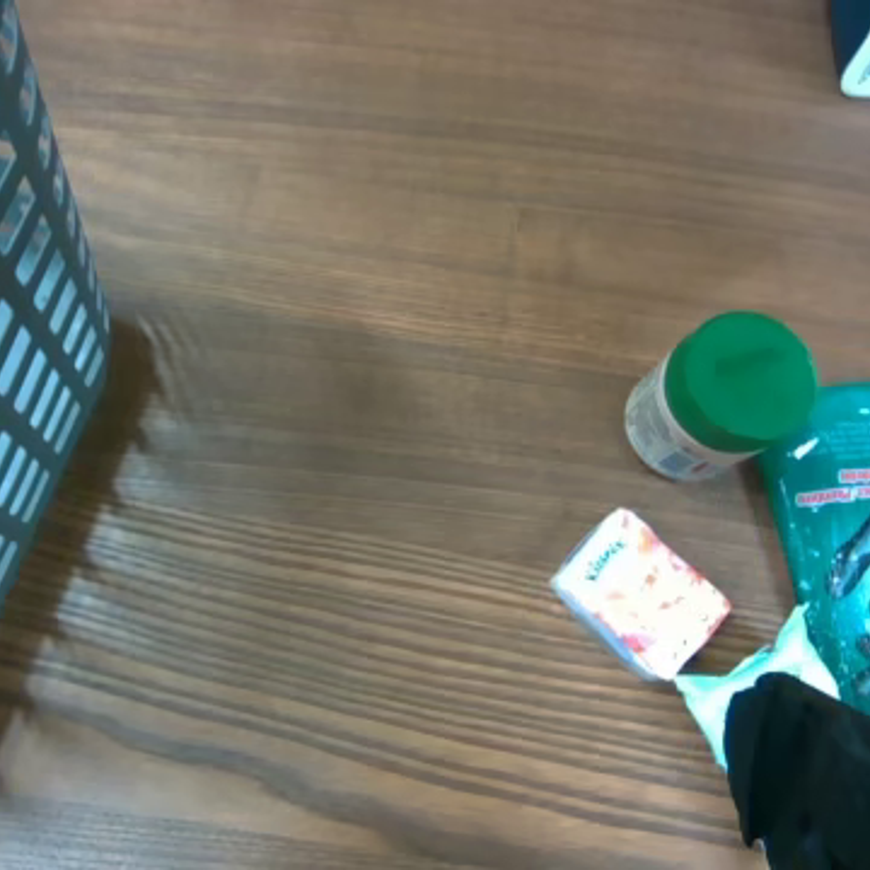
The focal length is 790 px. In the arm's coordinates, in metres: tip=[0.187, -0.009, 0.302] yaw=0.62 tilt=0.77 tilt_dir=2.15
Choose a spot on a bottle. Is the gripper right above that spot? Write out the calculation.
Bottle: pixel (723, 397)
Spot straight below the gripper: (340, 697)
Offset right in the picture: about 0.177 m
Offset up in the picture: about 0.135 m
Picture right, in the arm's axes = (cos(yaw), sin(yaw)) = (cos(0.62), sin(0.62)) = (0.814, 0.581)
Picture up, in the arm's axes = (-sin(yaw), cos(yaw)) = (-0.581, 0.814)
Move = offset right * picture right + offset up * picture up = 0.177 * (0.814, 0.581) + 0.135 * (-0.581, 0.814) = (0.066, 0.213) m
Target = tip + move = (0.187, -0.009) + (0.066, 0.213) = (0.253, 0.204) m
Length of the move = sqrt(0.066^2 + 0.213^2) = 0.223 m
Lined up (within 0.02 m)? 0.223 >= 0.02, so no
